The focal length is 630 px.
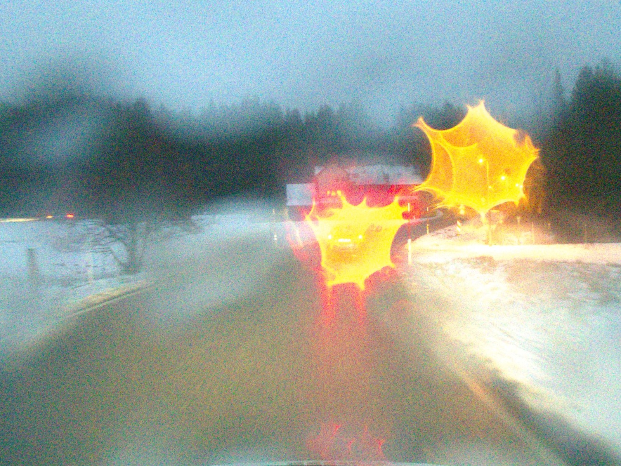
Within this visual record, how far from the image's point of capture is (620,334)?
880cm

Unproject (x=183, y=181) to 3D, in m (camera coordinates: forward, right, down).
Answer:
(36.91, -7.48, -2.89)

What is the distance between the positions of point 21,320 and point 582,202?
59936 mm

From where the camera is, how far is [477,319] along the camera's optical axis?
1102cm

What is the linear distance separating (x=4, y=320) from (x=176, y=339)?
381cm

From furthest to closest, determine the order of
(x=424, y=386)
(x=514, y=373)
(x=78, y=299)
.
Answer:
(x=78, y=299)
(x=514, y=373)
(x=424, y=386)

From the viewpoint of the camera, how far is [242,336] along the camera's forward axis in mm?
8729

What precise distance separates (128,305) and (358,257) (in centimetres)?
1434

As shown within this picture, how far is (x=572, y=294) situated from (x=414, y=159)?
1200 cm

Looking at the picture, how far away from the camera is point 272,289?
15.4m

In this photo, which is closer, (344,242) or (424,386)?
(424,386)

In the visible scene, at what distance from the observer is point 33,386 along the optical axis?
6.03 metres

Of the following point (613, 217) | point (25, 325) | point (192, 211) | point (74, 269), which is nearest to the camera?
point (25, 325)

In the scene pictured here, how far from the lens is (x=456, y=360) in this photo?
7622 mm

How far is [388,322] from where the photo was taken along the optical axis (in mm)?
10405

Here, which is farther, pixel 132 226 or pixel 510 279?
pixel 132 226

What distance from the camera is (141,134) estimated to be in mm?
34694

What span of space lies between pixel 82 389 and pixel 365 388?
275 centimetres

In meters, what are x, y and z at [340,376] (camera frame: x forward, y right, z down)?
(6.82, 0.32, 1.48)

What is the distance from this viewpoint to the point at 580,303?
1114cm

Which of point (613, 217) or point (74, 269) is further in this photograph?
point (613, 217)

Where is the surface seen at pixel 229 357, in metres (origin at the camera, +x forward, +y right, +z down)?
(7.60, -0.98, 1.43)

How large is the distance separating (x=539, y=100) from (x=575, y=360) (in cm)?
6857
